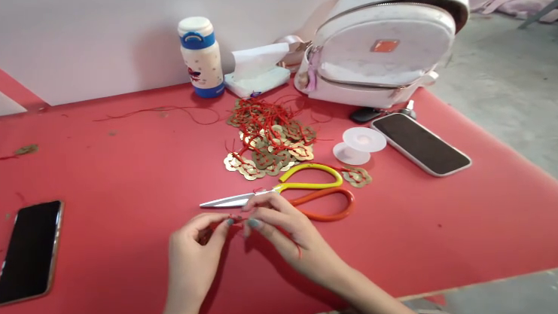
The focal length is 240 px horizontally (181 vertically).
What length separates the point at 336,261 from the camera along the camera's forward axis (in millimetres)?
318

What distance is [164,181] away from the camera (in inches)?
16.34

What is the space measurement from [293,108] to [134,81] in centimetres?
39.7

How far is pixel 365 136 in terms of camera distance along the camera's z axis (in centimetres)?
42.7

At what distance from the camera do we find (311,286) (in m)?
0.370

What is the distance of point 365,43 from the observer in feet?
1.236

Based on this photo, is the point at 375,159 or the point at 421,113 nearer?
the point at 375,159

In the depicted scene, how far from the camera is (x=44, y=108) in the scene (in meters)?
0.457

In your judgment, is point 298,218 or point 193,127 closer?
point 298,218

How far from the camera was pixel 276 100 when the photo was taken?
0.536 metres

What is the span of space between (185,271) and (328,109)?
0.439 m

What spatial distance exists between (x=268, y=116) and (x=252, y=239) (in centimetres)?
28.0

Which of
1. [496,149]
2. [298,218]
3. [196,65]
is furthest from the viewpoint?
[496,149]

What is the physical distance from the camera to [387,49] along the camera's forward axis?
0.386 metres

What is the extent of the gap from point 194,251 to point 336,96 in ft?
1.362

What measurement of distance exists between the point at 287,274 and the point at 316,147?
0.850 ft

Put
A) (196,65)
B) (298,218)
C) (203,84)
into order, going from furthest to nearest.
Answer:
(203,84)
(196,65)
(298,218)

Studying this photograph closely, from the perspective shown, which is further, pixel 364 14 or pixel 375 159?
pixel 375 159

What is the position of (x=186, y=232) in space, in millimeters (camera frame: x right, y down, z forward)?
(-113, 123, 299)

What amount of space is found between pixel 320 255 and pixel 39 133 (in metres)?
0.622

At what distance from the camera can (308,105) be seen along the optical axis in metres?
0.520

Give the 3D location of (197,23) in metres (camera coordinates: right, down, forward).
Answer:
(-0.130, -0.296, 0.338)

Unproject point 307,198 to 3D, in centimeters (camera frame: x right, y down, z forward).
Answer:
(3.9, 8.2, 42.2)
